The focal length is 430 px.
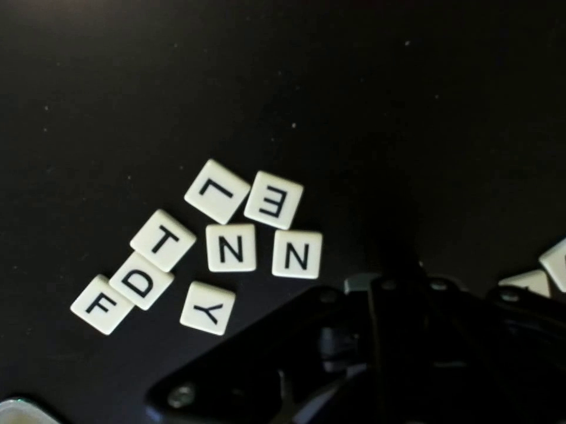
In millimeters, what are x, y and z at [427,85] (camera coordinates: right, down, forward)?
(52, -46, 153)

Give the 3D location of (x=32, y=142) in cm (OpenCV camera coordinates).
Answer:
(-9.1, -2.5, 16.4)

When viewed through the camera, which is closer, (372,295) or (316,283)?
(372,295)

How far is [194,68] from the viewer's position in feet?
0.510

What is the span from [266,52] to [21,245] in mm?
119

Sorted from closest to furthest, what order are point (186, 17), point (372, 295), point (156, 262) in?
1. point (372, 295)
2. point (186, 17)
3. point (156, 262)

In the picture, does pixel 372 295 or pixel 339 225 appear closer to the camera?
pixel 372 295

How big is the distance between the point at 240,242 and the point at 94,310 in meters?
0.066

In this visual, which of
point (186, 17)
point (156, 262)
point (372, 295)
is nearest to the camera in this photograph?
point (372, 295)

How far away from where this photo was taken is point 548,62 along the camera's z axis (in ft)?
0.491

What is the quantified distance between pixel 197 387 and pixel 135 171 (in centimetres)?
10.0

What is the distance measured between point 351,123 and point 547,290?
0.345ft

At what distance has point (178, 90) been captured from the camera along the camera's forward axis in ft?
0.517

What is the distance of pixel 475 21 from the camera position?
0.147 metres

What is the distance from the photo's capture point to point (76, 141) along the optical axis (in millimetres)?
163

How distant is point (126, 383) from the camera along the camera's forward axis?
0.619ft

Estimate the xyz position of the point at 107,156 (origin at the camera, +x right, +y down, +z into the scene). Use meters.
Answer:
(-0.064, -0.020, 0.164)

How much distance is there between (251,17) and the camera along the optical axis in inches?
5.92

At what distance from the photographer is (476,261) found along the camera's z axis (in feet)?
0.554

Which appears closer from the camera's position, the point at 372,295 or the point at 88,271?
the point at 372,295

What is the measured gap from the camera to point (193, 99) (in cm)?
15.8

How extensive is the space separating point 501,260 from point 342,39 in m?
0.106

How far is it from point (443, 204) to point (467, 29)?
0.207 feet
